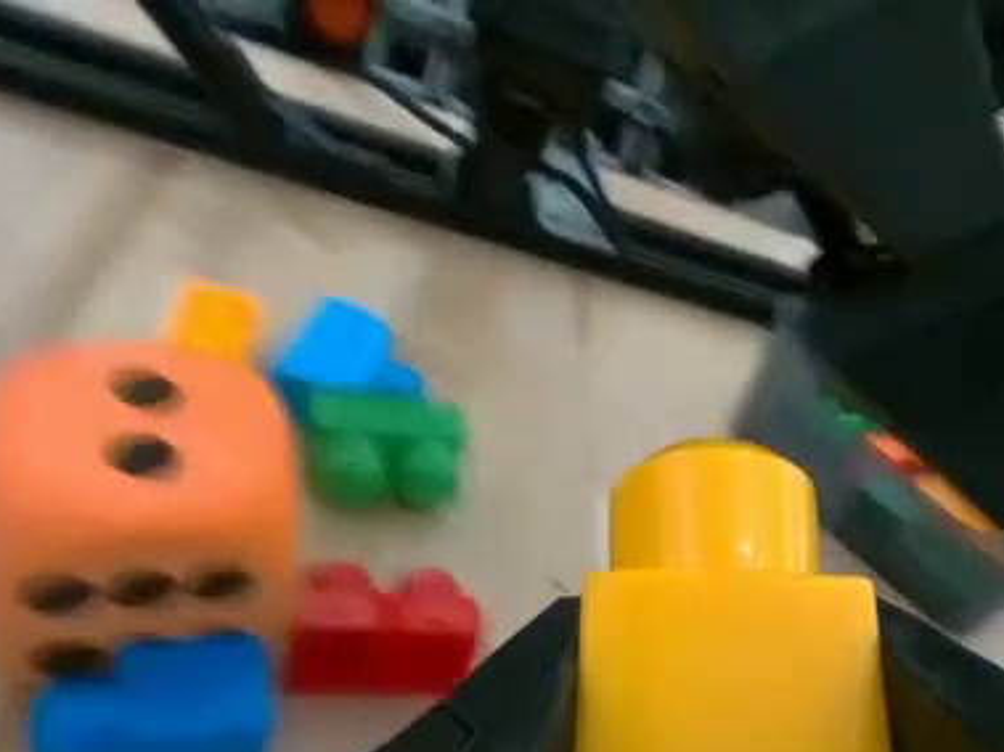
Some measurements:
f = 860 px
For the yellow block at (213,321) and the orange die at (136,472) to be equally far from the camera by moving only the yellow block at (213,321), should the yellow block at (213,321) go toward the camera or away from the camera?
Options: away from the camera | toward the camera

toward the camera

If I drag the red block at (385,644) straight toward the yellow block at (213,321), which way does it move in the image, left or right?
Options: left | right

left

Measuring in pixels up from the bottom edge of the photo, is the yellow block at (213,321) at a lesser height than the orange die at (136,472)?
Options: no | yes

no

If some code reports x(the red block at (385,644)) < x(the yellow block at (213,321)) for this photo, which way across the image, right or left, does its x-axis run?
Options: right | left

left

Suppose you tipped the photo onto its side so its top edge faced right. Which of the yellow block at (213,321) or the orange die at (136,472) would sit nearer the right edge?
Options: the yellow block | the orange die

the yellow block

